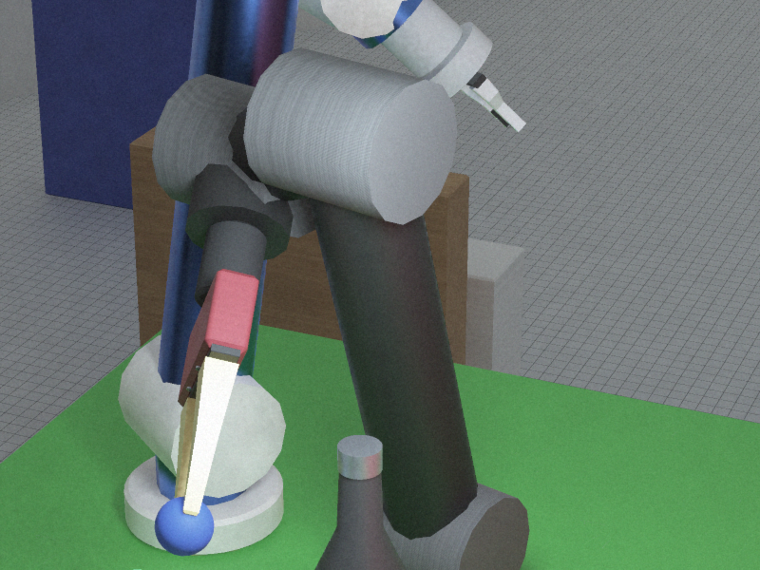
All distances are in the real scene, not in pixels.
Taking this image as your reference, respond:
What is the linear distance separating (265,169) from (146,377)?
1.433 ft

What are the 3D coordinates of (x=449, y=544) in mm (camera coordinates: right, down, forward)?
(54, 201, 1580)

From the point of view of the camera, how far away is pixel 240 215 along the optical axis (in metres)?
1.463

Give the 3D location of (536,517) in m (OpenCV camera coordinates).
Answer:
(0.141, 0.210, 1.847)

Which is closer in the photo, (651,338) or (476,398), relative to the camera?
(476,398)

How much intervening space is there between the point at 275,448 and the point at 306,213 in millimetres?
344

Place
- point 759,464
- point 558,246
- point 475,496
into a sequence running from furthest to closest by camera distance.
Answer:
point 558,246
point 759,464
point 475,496

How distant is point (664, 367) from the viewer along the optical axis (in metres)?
3.426

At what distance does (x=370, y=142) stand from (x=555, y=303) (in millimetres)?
2341

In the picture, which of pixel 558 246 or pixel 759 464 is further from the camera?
pixel 558 246

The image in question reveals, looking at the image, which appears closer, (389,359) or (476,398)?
(389,359)

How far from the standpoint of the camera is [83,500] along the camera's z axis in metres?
1.872

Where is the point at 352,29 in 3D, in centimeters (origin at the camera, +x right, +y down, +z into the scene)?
(-2.3, -21.9, 175.4)

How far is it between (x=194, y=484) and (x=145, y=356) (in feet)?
1.517

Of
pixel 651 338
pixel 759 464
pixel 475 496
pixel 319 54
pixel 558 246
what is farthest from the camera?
pixel 558 246

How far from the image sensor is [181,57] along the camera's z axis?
3843 millimetres

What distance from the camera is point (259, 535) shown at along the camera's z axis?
180.0 cm

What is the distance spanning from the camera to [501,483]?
190.1cm

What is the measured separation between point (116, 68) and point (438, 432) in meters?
2.499

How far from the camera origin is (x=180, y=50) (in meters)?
3.839

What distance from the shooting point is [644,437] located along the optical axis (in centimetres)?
198.1

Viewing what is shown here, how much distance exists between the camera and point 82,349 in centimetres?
348.1

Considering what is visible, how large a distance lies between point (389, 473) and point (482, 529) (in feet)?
0.293
